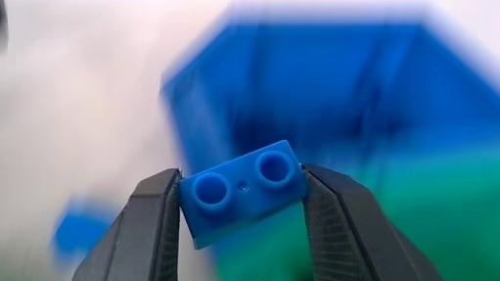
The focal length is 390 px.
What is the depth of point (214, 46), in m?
0.20
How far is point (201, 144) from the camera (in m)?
0.20
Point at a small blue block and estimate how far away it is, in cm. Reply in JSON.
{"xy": [262, 181], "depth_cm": 9.3}
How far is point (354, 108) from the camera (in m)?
0.27
